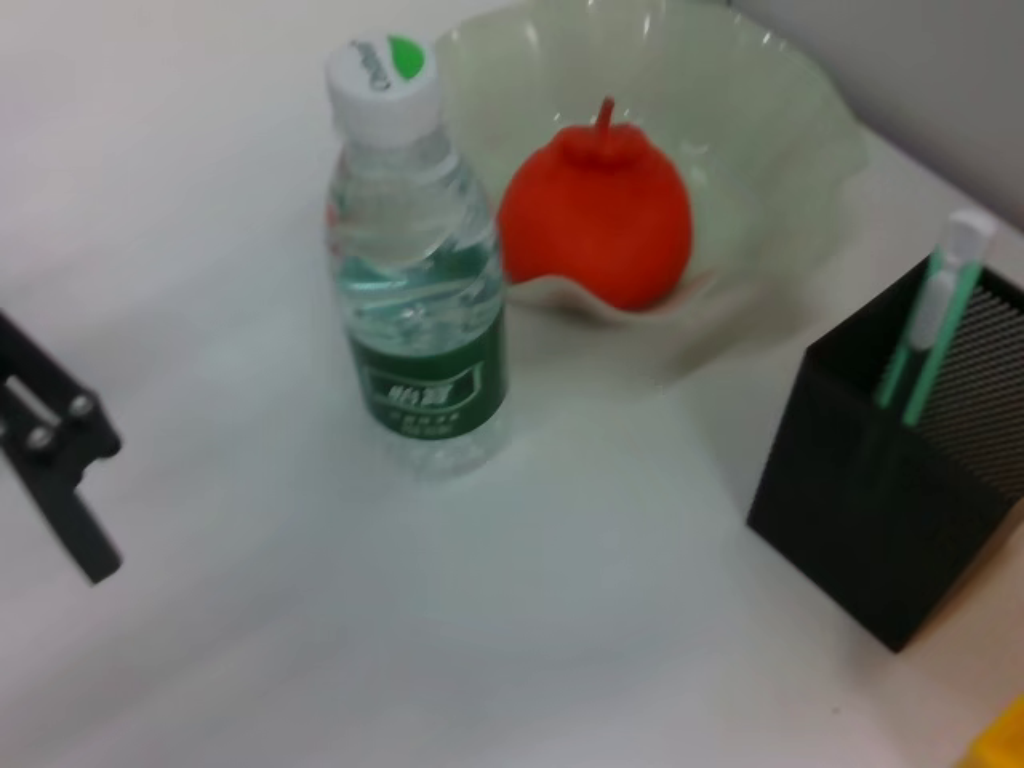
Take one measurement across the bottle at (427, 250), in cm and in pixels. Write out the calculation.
Physical span ≈ 5.5 cm
Opposite edges: (332, 270), (496, 237)
Apparent span = √((496 - 332)² + (270 - 237)²) = 167 px
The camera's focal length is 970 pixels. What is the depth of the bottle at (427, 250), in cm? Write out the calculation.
Distance = focal length · physical span / apparent span = 970 · 5.5 / 167 = 31.9 cm
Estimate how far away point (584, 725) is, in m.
0.34
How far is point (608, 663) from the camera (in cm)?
35.1
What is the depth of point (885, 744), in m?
0.33
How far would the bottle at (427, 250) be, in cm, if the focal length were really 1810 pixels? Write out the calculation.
Distance = focal length · physical span / apparent span = 1810 · 5.5 / 167 = 59.6 cm
